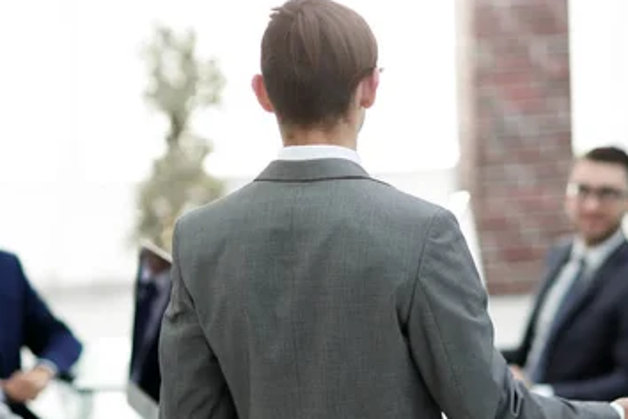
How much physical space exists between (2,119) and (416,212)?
7.10 m

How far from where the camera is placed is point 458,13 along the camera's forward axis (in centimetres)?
903

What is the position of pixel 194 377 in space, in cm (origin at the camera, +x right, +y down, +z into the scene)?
(-17, 23, 236)

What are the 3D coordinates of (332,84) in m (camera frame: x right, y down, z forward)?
(0.02, -0.16, 2.21)

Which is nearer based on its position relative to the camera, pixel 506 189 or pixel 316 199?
pixel 316 199

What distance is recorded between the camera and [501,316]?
340 inches

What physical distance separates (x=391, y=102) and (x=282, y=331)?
695cm

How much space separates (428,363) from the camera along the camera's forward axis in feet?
7.29

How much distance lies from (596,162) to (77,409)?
155 centimetres

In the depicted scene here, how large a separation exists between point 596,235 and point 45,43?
16.9 ft

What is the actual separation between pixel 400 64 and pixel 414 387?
6.91m

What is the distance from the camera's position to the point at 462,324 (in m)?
2.18

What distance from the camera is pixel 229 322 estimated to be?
2.29m

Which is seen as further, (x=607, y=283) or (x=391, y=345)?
(x=607, y=283)

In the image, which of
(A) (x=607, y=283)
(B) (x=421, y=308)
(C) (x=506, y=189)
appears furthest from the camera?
(C) (x=506, y=189)

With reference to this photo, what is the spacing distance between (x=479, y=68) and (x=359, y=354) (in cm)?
669

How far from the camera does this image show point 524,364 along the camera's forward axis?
194 inches

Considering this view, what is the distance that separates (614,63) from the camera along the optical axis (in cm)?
909

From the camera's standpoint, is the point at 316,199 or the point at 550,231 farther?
the point at 550,231

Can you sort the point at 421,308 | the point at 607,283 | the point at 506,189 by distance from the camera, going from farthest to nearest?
the point at 506,189 > the point at 607,283 > the point at 421,308

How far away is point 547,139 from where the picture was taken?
348 inches

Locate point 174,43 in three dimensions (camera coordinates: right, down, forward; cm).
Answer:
(-51, -60, 622)

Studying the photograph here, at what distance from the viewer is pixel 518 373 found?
15.2 feet
